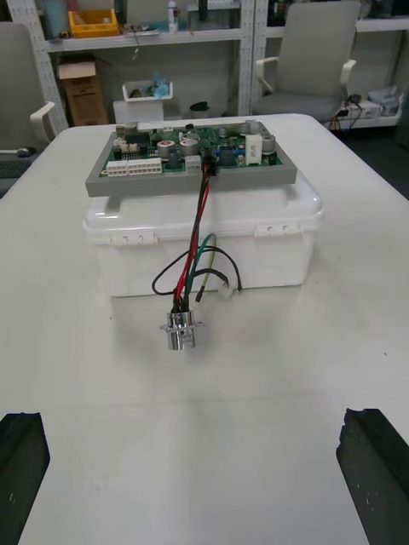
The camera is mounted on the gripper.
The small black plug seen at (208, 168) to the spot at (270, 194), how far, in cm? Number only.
7.0
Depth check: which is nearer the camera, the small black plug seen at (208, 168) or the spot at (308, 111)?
small black plug seen at (208, 168)
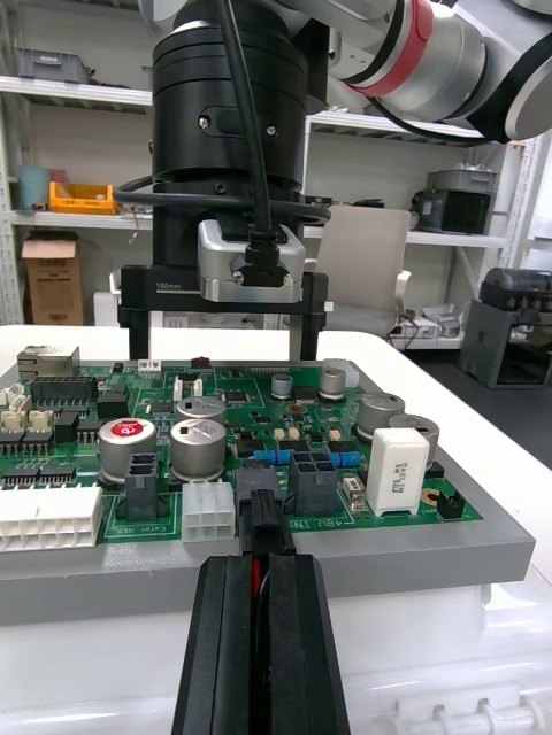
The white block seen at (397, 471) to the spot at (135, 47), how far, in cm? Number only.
303.9
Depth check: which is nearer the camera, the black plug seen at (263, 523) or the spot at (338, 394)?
black plug seen at (263, 523)
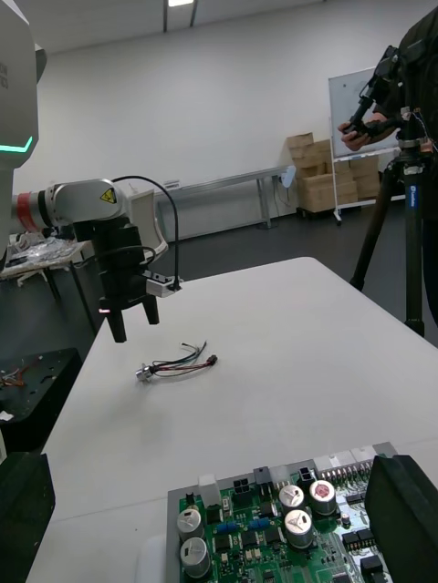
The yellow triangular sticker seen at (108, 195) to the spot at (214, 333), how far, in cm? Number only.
42.2
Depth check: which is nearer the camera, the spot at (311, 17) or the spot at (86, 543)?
spot at (86, 543)
